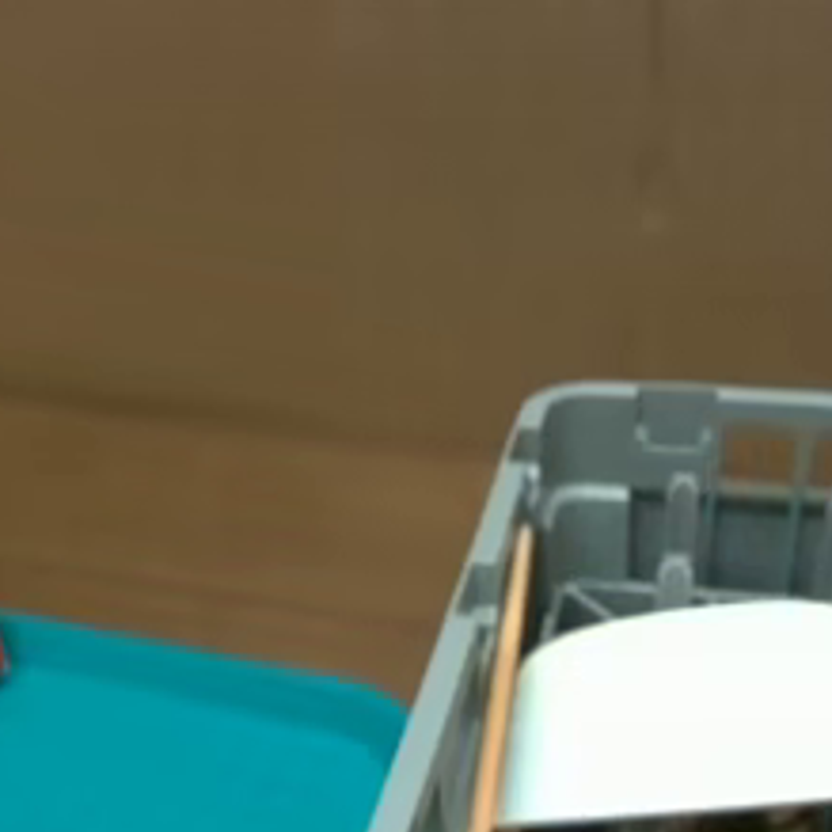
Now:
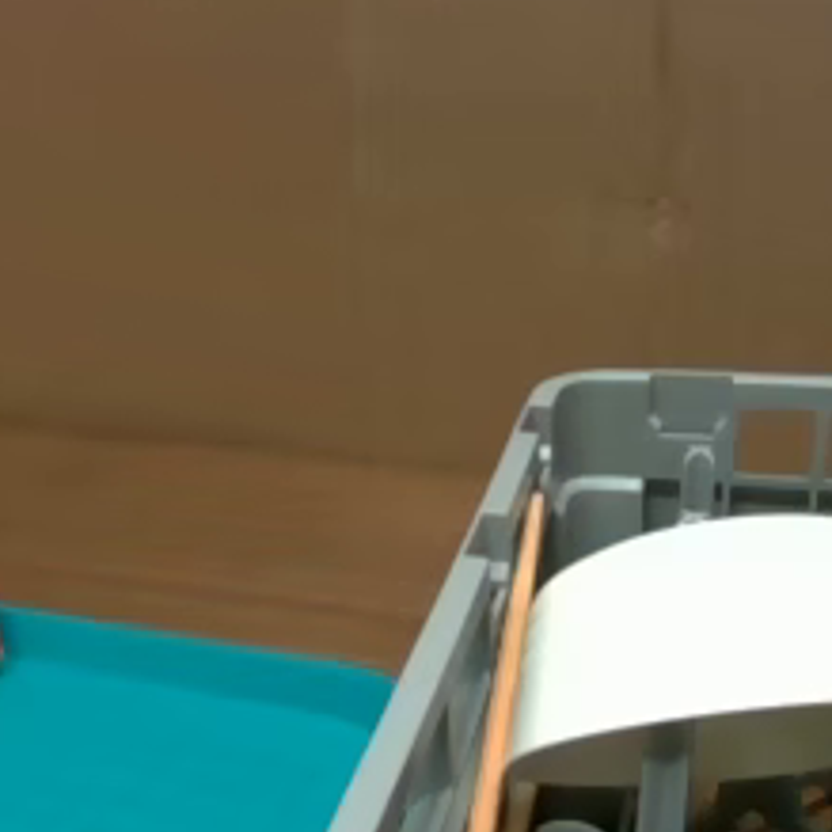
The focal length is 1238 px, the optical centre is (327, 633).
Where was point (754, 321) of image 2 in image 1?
[742, 308]
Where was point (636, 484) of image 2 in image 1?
[623, 493]
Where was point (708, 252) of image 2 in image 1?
[697, 240]
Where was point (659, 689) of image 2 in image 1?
[637, 781]
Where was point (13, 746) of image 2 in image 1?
[22, 763]
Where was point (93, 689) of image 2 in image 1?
[96, 700]
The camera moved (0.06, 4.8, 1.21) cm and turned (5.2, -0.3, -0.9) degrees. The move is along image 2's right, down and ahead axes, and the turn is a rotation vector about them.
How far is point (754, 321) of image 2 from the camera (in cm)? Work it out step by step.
In image 1: (742, 308)
Lens distortion: small
Corrected for the turn = (742, 308) rotated by (-5.2, 0.3, 0.9) degrees = (745, 432)
Disparity in y = 432 - 321 = 111 px
Pixels from centre = 432 - 633 = -201 px
Depth = (focal length · move down - pixels from centre · move ahead) / disparity = (1238 · 4.8 - (-201) · 1.21) / 111 = (5942.4 - (-243.21)) / 111 = 6185.61 / 111 = 55.7 cm
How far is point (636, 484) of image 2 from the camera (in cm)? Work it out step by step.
In image 1: (623, 493)
Lens distortion: small
Corrected for the turn = (623, 493) rotated by (-5.2, 0.3, 0.9) degrees = (629, 611)
Disparity in y = 611 - 484 = 127 px
Pixels from centre = 611 - 633 = -22 px
Depth = (focal length · move down - pixels from centre · move ahead) / disparity = (1238 · 4.8 - (-22) · 1.21) / 127 = (5942.4 - (-26.62)) / 127 = 5969.02 / 127 = 47.0 cm
